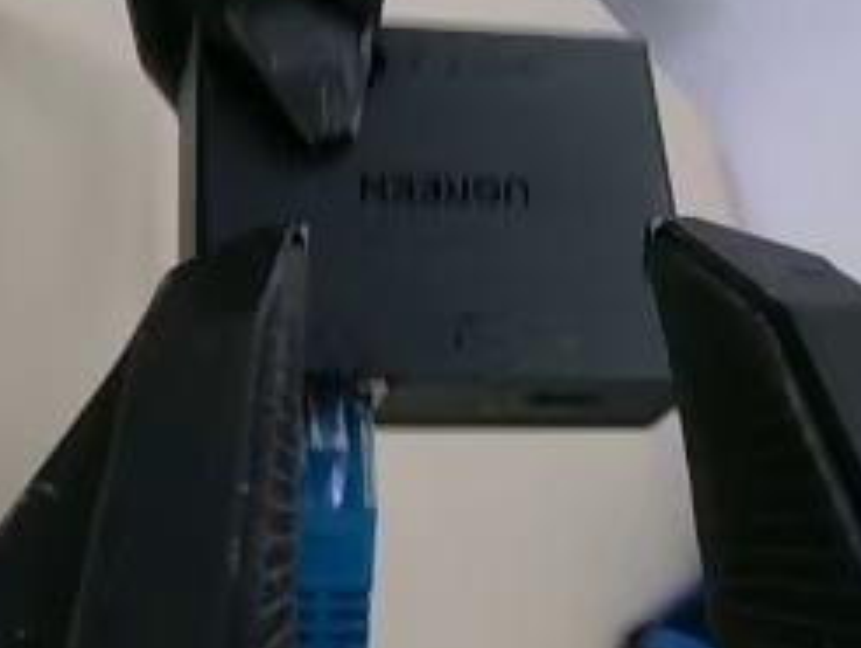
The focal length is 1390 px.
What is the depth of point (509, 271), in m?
0.137
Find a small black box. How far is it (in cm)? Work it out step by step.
Position in the image: (488, 211)
Edges: (427, 29), (427, 422)
Apparent size = 422 - 29 = 393 px
True size ~ 4.1 cm
Depth = focal length * true size / apparent size = 1390 * 4.1 / 393 = 14.5 cm
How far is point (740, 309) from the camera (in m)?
0.080
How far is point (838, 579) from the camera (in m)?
0.066
